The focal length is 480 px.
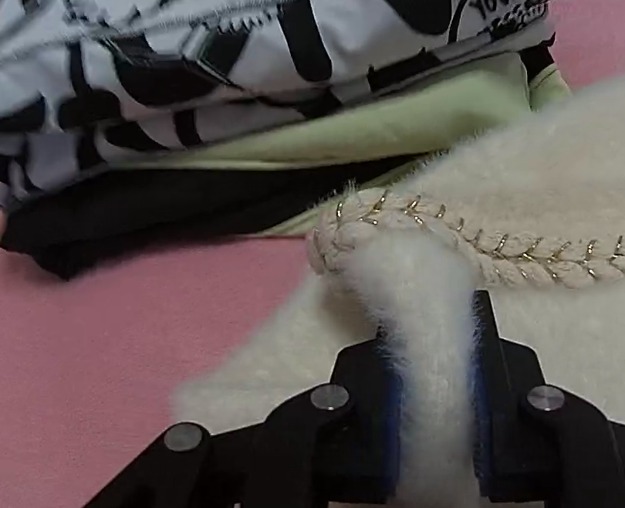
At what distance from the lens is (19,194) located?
0.631ft

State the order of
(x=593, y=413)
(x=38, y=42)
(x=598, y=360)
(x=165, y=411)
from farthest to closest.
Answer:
1. (x=165, y=411)
2. (x=38, y=42)
3. (x=598, y=360)
4. (x=593, y=413)

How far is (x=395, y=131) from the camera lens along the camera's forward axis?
16.2 cm

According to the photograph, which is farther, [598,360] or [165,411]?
[165,411]

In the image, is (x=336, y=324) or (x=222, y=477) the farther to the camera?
(x=336, y=324)

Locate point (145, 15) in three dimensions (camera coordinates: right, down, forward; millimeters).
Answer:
(-64, -80, 148)

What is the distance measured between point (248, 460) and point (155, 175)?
136 millimetres

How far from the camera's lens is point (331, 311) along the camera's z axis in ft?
0.498

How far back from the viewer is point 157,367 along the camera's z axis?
0.600 ft

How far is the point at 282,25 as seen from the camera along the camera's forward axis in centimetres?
14.1

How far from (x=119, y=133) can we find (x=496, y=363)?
6.07 inches

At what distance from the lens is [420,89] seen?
0.156 metres

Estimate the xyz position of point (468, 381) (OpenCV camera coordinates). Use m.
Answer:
(0.031, 0.027, 0.092)

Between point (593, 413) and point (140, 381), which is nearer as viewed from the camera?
point (593, 413)

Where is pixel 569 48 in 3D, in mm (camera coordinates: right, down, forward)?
(124, -101, 193)

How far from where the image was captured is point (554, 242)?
0.131m

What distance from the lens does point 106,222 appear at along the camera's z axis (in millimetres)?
191

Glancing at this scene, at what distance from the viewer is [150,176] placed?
0.605ft

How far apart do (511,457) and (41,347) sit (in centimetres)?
21.4

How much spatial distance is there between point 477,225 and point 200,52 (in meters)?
0.103

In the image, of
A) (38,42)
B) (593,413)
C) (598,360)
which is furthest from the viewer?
(38,42)

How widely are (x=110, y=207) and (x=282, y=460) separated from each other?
0.151 metres

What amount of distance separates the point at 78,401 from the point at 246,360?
92mm
